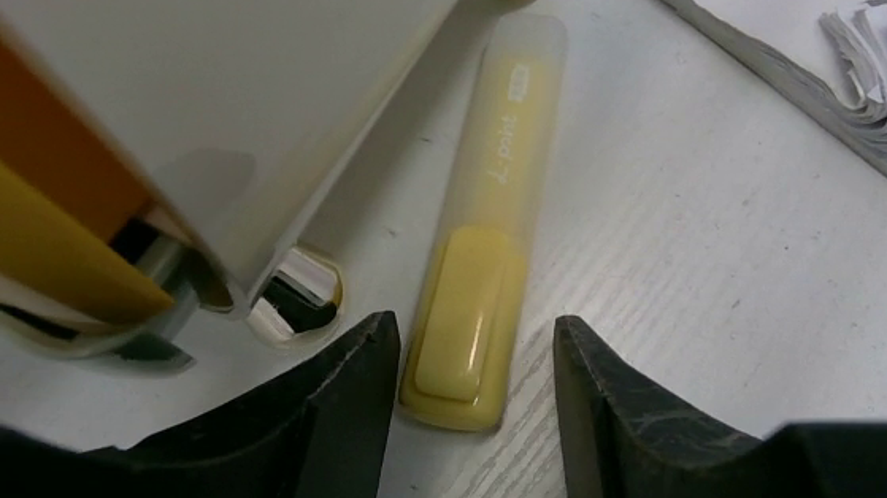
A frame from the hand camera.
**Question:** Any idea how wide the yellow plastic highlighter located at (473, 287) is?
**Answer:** 2.3 cm

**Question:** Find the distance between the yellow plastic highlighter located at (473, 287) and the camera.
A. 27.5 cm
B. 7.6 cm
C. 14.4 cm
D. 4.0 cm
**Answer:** C. 14.4 cm

